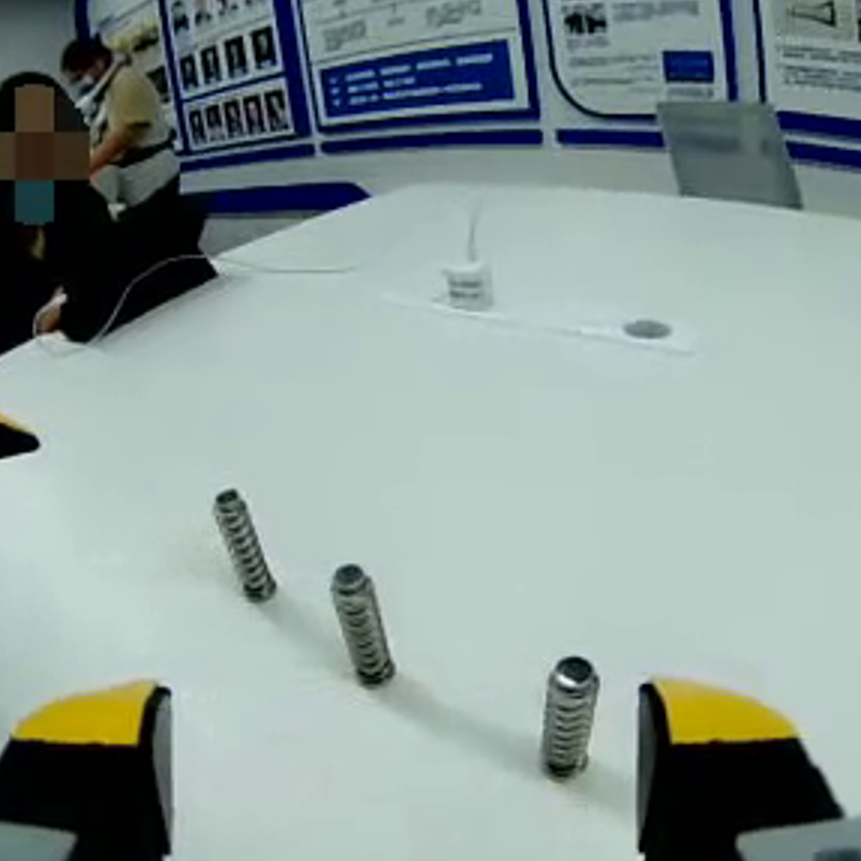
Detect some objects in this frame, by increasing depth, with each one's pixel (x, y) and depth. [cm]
1. metal spring: [571, 688]; 16.1 cm
2. metal spring: [355, 601]; 21.3 cm
3. metal spring: [232, 517]; 26.5 cm
4. gray mesh chair: [724, 151]; 125.3 cm

